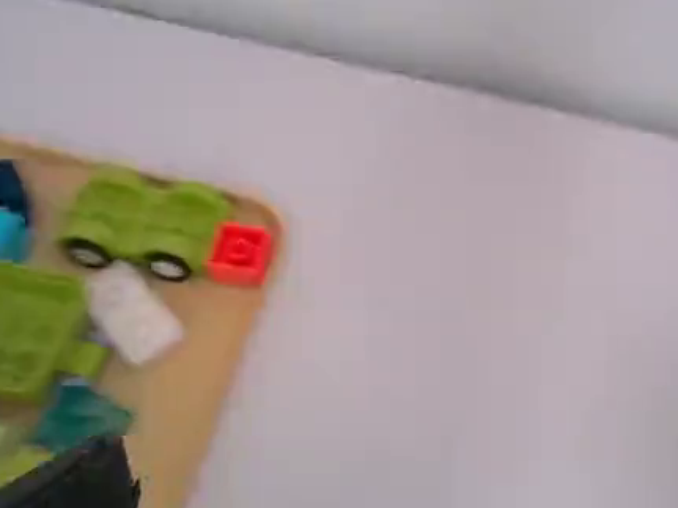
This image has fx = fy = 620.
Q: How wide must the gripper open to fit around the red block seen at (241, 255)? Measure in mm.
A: 36mm
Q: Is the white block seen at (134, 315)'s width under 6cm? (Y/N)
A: Y
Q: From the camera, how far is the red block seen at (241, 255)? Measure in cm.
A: 37.3cm
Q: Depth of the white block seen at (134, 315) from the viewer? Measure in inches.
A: 13.8in
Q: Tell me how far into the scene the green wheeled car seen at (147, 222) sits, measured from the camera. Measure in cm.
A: 37.5cm
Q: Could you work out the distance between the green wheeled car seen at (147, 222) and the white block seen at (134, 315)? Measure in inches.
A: 2.3in
